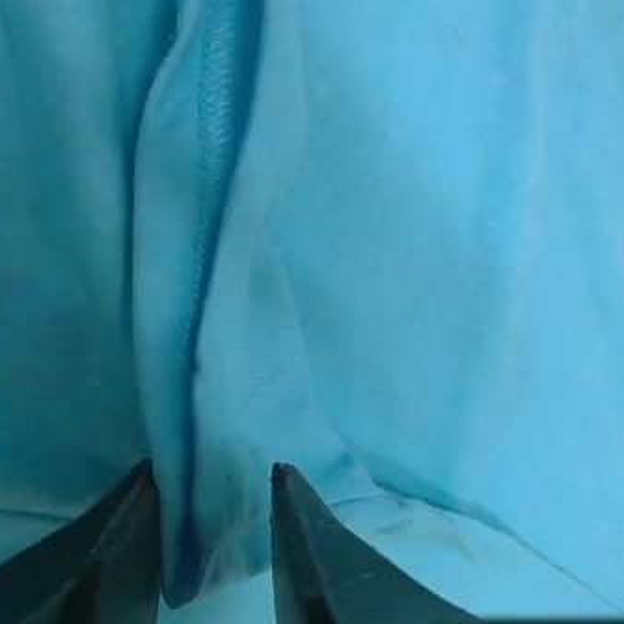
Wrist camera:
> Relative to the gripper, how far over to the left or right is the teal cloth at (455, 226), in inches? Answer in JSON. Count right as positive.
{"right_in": 2.3}
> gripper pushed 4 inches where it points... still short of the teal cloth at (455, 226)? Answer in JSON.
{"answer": false}
